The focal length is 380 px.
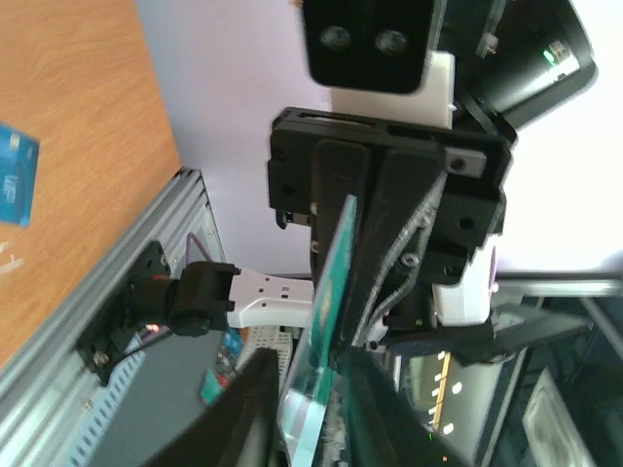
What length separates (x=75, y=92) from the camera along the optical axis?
420mm

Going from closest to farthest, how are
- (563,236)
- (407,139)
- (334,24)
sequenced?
(334,24) < (407,139) < (563,236)

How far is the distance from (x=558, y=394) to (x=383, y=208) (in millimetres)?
2893

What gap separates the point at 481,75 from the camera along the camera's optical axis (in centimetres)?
18.9

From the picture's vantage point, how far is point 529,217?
2.369 ft

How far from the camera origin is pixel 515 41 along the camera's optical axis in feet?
0.585

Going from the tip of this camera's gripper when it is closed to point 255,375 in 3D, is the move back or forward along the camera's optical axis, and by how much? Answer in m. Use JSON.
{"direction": "back", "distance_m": 0.020}

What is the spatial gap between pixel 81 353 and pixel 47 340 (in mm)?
48

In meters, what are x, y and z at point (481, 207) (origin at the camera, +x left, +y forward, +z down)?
(-0.073, 0.161, -0.010)

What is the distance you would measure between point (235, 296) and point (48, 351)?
194 millimetres

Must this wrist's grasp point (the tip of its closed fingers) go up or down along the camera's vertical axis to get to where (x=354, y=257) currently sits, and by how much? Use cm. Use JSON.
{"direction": "up", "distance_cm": 2.5}

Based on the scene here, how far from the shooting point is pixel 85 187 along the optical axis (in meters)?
0.434

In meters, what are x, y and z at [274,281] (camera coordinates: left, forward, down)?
(0.041, 0.474, 0.063)

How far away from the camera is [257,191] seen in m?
0.761

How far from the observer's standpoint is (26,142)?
35.6 centimetres

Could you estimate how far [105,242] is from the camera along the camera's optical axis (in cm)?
46.8

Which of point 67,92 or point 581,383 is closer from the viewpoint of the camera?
point 67,92

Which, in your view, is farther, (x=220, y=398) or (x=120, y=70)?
(x=120, y=70)

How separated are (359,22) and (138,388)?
569 mm

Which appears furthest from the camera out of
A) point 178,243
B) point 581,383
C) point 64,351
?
point 581,383

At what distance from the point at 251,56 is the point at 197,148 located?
200 millimetres

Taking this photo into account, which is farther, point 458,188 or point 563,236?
point 563,236

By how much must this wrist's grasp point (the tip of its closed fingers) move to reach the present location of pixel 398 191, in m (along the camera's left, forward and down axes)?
(-0.029, 0.031, -0.047)

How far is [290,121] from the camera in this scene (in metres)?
0.156

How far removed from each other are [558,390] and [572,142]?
2.379m

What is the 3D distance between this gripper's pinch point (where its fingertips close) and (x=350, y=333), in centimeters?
2.2

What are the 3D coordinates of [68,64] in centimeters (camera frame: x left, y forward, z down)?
(26.0, 41.0, -18.0)
